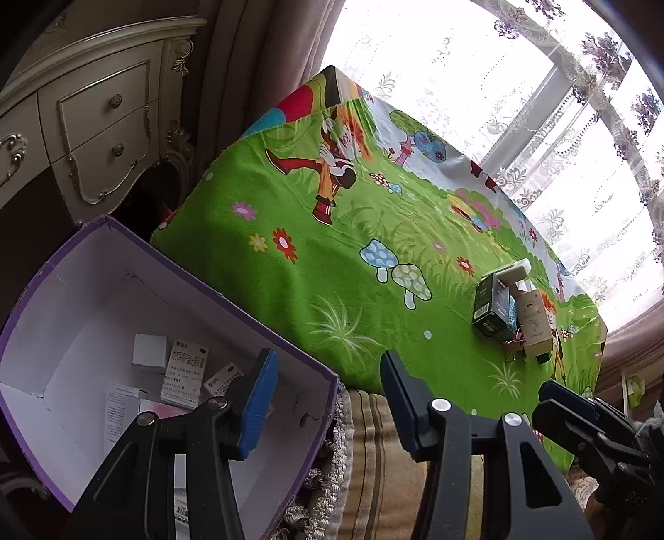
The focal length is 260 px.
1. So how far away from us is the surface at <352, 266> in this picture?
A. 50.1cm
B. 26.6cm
B.
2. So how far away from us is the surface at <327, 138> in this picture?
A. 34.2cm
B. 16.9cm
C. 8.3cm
A.
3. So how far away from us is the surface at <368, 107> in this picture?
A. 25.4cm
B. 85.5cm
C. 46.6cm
C.
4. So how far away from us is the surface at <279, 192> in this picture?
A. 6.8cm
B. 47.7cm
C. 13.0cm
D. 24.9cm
D.
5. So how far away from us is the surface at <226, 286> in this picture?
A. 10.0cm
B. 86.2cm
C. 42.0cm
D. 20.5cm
D.
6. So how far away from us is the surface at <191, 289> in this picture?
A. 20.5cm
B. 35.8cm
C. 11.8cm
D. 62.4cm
A.
